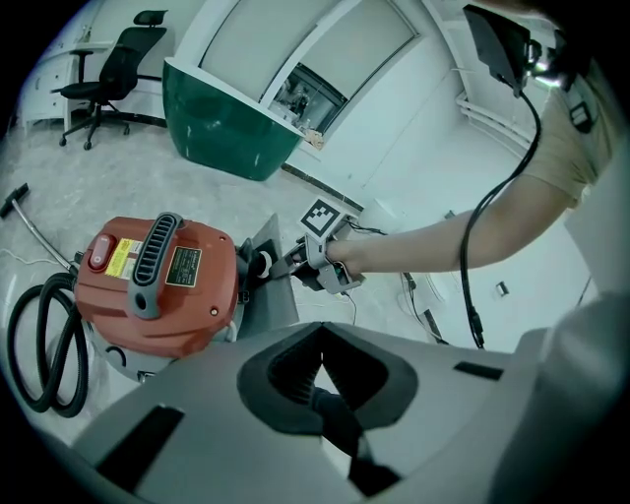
[INFO] the surface at 185,238 camera distance: 17.4 cm
[INFO] spatial distance the surface at 206,163 to the surface at 185,238: 114.6 cm
[INFO] front-most of the surface at 206,163, the surface at 370,284: the surface at 206,163
[INFO] the surface at 199,139 to the surface at 204,232 dist: 107.0 cm
[INFO] farther item, the surface at 204,232 vs the surface at 199,139: the surface at 199,139
